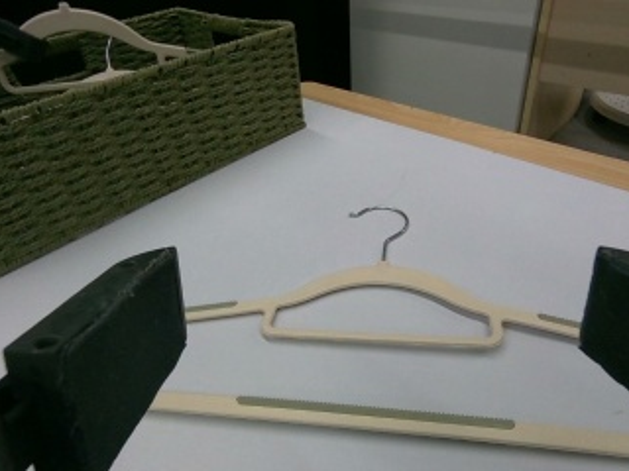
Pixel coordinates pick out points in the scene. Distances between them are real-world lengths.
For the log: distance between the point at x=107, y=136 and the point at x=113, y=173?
Around 3.4 centimeters
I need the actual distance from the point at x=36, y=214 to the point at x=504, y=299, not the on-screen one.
Around 37.3 centimeters
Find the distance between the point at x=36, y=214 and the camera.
Around 36.8 centimeters
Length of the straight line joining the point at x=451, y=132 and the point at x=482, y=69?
Around 106.6 centimeters
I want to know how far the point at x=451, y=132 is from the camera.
Around 52.1 centimeters
